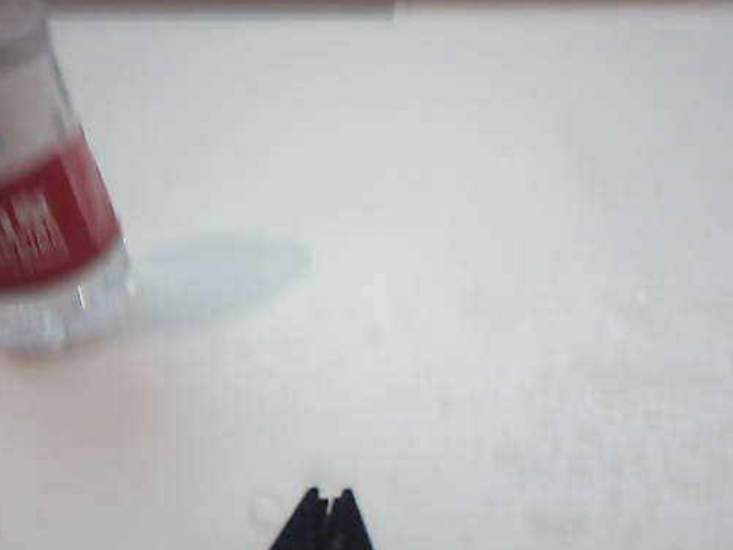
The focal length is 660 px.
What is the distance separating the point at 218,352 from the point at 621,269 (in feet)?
0.603

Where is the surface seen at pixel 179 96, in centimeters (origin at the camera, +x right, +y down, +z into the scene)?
(-13.3, -12.7, 47.7)

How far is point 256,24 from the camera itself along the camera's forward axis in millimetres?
592

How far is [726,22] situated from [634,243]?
0.348m

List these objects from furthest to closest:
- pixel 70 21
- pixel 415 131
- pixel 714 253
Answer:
1. pixel 70 21
2. pixel 415 131
3. pixel 714 253

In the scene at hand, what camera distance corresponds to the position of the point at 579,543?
0.202 meters

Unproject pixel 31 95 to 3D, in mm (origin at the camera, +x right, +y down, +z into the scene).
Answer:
(-108, -58, 217)

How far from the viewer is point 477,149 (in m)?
0.397

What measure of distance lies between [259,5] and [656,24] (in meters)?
0.361

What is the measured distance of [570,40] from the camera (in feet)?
1.730

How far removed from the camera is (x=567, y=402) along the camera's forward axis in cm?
24.4

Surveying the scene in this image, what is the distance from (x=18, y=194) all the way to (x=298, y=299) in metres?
0.118

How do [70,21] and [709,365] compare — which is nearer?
[709,365]

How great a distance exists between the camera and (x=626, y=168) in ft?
1.219

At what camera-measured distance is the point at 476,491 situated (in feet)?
0.718

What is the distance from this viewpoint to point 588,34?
1.763 ft

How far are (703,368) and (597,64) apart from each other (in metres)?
0.308

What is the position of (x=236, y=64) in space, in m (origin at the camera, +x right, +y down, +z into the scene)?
(-0.102, -0.165, 0.520)

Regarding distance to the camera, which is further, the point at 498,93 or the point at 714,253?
the point at 498,93

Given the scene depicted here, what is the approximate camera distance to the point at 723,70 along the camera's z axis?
0.467 m

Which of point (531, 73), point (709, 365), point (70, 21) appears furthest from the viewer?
point (70, 21)

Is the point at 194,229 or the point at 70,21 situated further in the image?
the point at 70,21

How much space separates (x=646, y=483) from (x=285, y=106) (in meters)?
0.336
